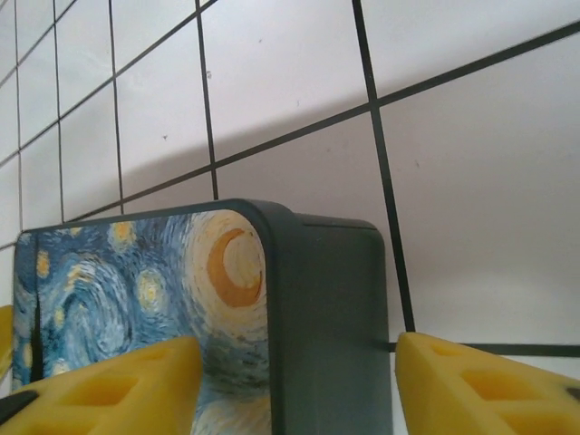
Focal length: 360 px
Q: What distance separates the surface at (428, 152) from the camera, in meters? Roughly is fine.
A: Roughly 0.14 meters
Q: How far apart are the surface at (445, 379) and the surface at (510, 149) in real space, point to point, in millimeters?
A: Roughly 90 millimeters
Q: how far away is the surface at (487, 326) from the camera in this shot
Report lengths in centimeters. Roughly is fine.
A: Roughly 12 centimeters
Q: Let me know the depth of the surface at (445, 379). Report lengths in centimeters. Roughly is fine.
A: Roughly 7 centimeters
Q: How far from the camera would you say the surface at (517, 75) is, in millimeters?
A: Roughly 121 millimeters
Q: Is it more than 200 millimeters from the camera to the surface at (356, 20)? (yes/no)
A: No
